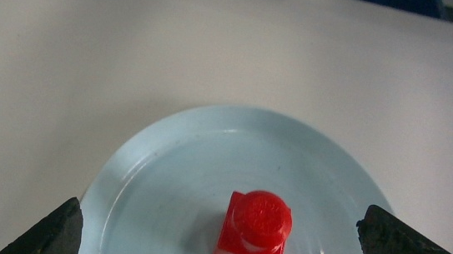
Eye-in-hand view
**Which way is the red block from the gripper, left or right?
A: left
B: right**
B

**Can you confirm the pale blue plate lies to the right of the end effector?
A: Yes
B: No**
B

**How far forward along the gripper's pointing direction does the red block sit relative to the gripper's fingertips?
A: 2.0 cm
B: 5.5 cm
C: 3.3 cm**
C

